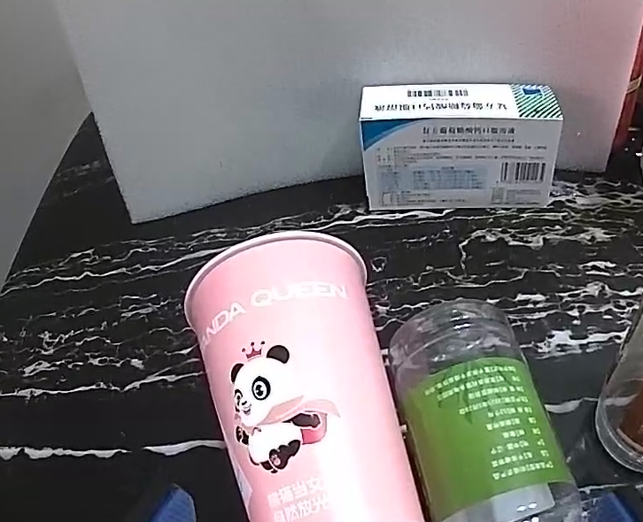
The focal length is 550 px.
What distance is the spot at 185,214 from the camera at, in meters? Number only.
0.393
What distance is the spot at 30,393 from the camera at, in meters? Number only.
0.305
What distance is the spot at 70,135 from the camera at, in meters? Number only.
0.598
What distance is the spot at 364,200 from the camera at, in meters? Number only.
0.370
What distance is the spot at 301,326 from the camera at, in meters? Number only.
0.208
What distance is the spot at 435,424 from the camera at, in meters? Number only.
0.199
